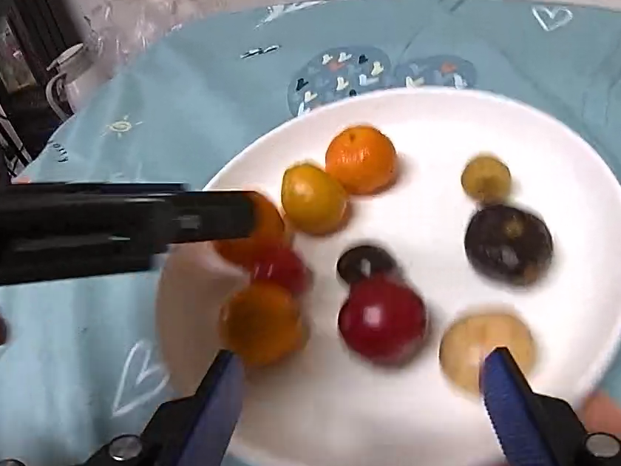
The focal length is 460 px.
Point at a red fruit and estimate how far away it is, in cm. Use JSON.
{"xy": [382, 317], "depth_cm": 18.8}
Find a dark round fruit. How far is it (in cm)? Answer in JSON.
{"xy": [510, 243], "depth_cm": 21.0}
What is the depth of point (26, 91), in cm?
131.8
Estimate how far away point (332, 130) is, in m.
0.31
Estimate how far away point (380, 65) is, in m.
0.39
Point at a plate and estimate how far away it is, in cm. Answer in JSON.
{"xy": [325, 421], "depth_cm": 19.7}
